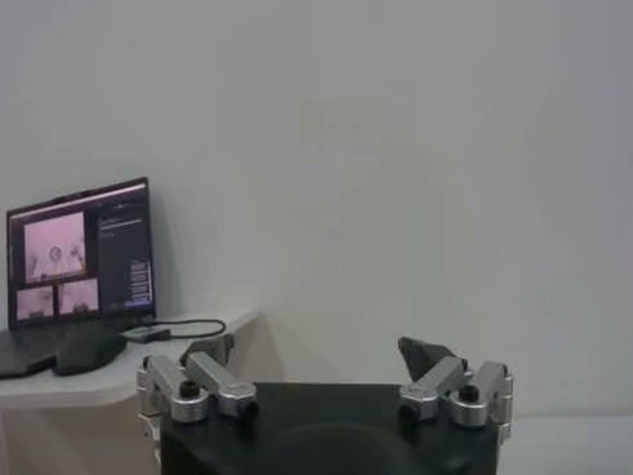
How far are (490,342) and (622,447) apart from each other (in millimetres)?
181

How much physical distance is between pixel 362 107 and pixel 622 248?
0.41 meters

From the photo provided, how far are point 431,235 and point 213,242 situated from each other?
357 mm

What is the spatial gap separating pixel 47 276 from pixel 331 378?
558mm

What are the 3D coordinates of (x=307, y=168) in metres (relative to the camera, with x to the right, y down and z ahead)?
(-0.015, -0.110, 0.685)

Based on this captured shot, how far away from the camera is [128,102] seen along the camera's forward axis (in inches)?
30.36

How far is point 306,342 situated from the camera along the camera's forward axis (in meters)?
0.68

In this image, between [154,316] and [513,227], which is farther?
[154,316]

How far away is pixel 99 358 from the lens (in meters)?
0.46

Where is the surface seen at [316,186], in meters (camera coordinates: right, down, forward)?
(0.000, -0.081, 0.681)

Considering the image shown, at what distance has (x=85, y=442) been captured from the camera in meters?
0.79

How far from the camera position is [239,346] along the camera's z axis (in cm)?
70.9

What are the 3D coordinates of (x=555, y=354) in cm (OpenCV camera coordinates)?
(32.9, 16.1, 59.4)

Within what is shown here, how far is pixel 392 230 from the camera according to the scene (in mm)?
651

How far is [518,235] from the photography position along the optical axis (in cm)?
60.8

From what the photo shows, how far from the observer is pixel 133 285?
71.6 centimetres

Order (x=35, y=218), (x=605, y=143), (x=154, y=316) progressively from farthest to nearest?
(x=35, y=218) > (x=154, y=316) > (x=605, y=143)

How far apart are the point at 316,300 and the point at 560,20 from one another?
52.8cm

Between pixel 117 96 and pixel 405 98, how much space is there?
522 millimetres

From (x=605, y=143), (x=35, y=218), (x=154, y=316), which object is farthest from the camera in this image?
(x=35, y=218)

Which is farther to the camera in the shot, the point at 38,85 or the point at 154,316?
the point at 38,85

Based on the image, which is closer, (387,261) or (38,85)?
(387,261)

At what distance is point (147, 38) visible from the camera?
30.04 inches
